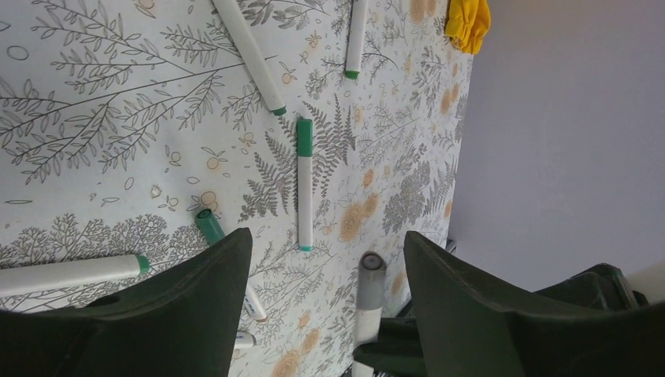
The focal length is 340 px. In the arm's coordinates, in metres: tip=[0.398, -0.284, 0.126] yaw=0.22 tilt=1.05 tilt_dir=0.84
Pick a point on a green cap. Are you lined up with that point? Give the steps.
Green cap: at (303, 126)
Spot straight below the gripper: (182, 185)
Error right in the picture: about 0.105 m
Error up in the picture: about 0.026 m
Picture right, in the arm's axes = (cos(yaw), sin(yaw)) = (cos(0.22), sin(0.22)) = (0.976, 0.218)
Picture up, in the arm's axes = (-sin(yaw), cos(yaw)) = (-0.218, 0.976)
Move = error right * picture right + error up * picture up = 0.105 * (0.976, 0.218) + 0.026 * (-0.218, 0.976) = (0.097, 0.048) m
Goal = tip + move = (0.398, -0.284) + (0.097, 0.048) = (0.495, -0.236) m
Distance to move = sqrt(0.097^2 + 0.048^2) = 0.108 m
Lined up (within 0.02 m)? 0.108 >= 0.02, so no
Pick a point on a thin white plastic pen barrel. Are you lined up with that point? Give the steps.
Thin white plastic pen barrel: at (270, 98)
Spot straight below the gripper: (182, 185)
Error right in the picture: about 0.070 m
Error up in the picture: about 0.050 m
Picture right, in the arm's axes = (cos(yaw), sin(yaw)) = (cos(0.22), sin(0.22)) = (0.976, 0.218)
Picture up, in the arm's axes = (-sin(yaw), cos(yaw)) = (-0.218, 0.976)
Move = error right * picture right + error up * picture up = 0.070 * (0.976, 0.218) + 0.050 * (-0.218, 0.976) = (0.057, 0.064) m
Goal = tip + move = (0.398, -0.284) + (0.057, 0.064) = (0.455, -0.220) m
Distance to move = sqrt(0.057^2 + 0.064^2) = 0.086 m
Lined up (within 0.02 m)? 0.086 >= 0.02, so no
